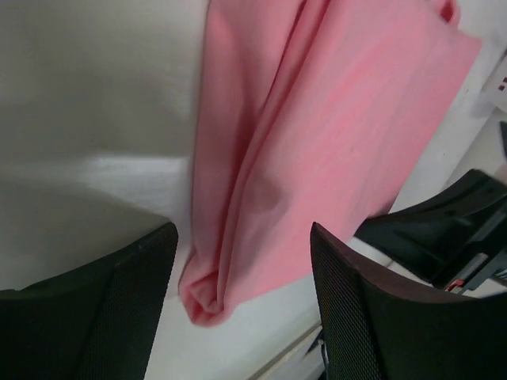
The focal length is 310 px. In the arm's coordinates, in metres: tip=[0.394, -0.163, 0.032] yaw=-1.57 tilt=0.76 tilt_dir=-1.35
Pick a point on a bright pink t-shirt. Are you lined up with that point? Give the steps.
Bright pink t-shirt: pixel (328, 94)
Spot straight below the gripper: (233, 221)
Gap right in the image ≈ 0.054 m
Gap up in the image ≈ 0.051 m
Image right, in the arm's axes = (cos(yaw), sin(yaw)) = (cos(-1.57), sin(-1.57)) = (0.001, -1.000)
Image up, in the arm's axes = (-sin(yaw), cos(yaw)) = (1.000, 0.001)
Move = gap right * image right + gap up * image up = 0.054 * (0.001, -1.000) + 0.051 * (1.000, 0.001) = (0.051, -0.054) m
Target = tip + move = (0.394, -0.163) + (0.051, -0.054) = (0.445, -0.217) m
Length of the move = sqrt(0.051^2 + (-0.054)^2) = 0.074 m
Lined up (within 0.02 m)? 0.074 >= 0.02, so no
